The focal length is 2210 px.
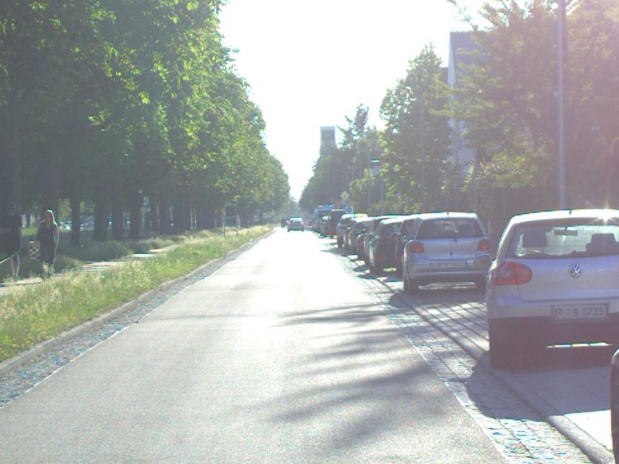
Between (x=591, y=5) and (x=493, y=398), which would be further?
(x=591, y=5)

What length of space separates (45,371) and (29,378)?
2.52ft

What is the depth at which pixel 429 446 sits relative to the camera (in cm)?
1476

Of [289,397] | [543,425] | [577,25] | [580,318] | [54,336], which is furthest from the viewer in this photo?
[577,25]

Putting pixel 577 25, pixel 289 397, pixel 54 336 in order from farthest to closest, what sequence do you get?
pixel 577 25 > pixel 54 336 > pixel 289 397

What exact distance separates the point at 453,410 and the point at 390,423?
1211 mm

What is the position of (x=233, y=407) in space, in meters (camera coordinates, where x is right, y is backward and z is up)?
(-0.60, -17.52, -1.39)

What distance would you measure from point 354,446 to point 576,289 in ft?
21.7

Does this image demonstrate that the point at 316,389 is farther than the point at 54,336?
No

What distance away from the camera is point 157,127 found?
256ft

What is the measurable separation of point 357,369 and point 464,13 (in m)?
37.5

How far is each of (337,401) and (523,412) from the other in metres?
1.62

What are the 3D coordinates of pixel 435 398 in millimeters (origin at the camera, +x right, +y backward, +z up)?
(1060, -18576, -1388)

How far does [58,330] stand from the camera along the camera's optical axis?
27.0 m

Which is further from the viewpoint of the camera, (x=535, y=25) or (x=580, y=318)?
(x=535, y=25)

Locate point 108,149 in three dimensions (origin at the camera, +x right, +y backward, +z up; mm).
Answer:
(-7184, -78820, 2918)

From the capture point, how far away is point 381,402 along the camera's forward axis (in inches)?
714

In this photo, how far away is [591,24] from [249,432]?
41.4 metres

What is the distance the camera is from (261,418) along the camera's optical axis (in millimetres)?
16645

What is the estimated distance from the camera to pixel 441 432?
51.3 ft

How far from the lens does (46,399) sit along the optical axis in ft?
61.2

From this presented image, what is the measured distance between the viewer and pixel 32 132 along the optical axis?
68.7 m

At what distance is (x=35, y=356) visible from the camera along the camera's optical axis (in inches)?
922
